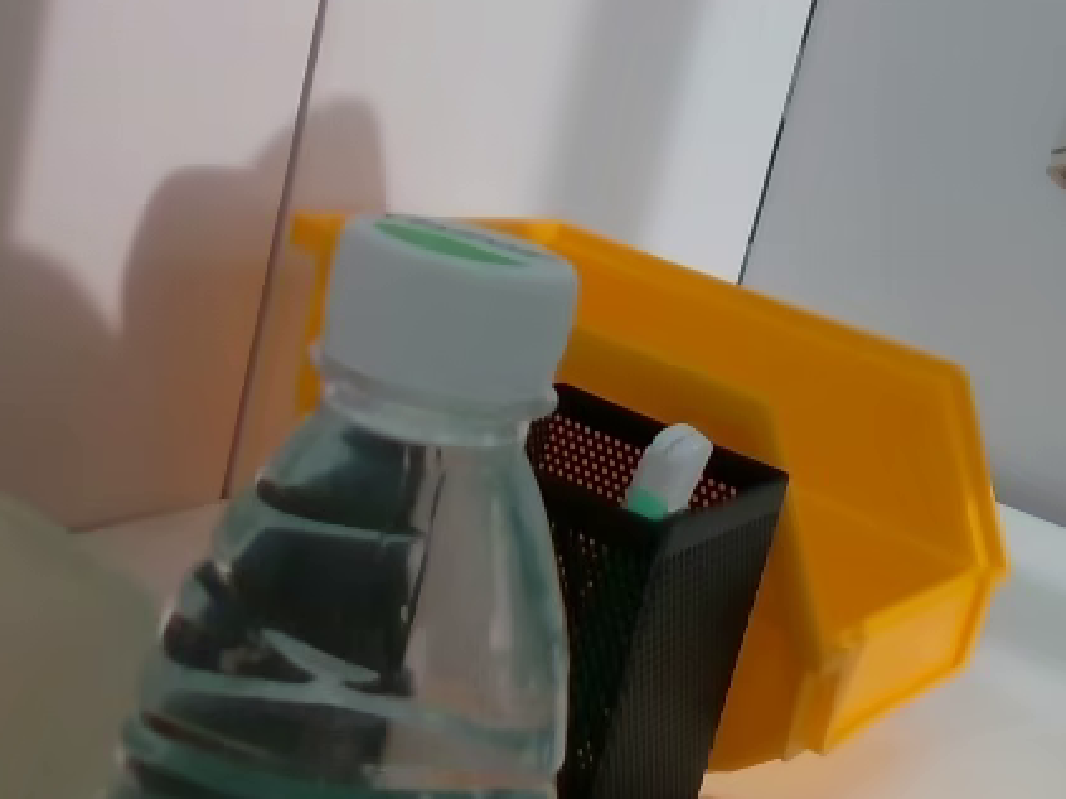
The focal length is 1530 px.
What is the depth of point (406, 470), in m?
0.196
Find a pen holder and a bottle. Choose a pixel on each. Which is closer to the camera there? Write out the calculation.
Pen holder: at (661, 591), depth ~ 33.1 cm
Bottle: at (341, 754), depth ~ 19.2 cm
Comparison: 19.2 < 33.1
Answer: bottle
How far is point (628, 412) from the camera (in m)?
0.403
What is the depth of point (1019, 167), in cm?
83.5
